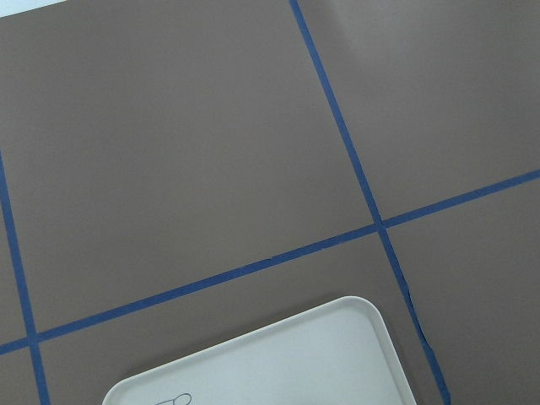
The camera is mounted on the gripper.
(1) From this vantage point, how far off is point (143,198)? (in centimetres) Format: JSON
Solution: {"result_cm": 45.5}
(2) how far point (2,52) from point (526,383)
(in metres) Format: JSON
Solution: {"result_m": 0.727}
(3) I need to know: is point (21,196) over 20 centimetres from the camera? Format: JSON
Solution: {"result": true}
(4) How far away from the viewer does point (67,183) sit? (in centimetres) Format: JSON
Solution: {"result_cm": 45.6}
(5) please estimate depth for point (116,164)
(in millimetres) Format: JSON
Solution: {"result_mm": 463}
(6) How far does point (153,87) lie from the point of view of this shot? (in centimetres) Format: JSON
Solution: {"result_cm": 48.5}
